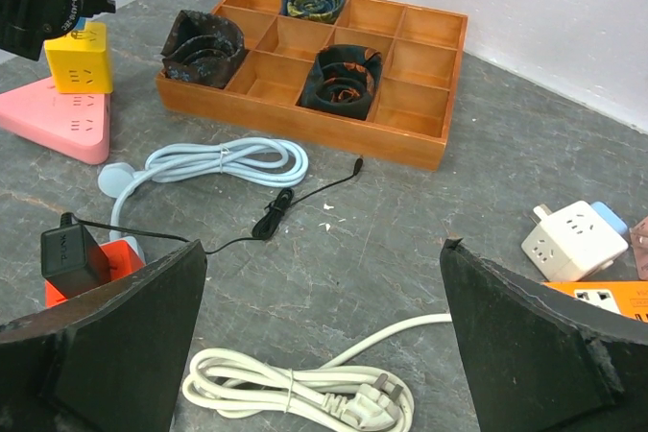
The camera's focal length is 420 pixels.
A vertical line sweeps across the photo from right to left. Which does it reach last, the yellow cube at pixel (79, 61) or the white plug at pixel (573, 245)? the yellow cube
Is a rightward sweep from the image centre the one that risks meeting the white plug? yes
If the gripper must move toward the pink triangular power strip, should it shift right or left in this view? left
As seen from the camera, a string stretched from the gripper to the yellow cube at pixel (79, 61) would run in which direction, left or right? left
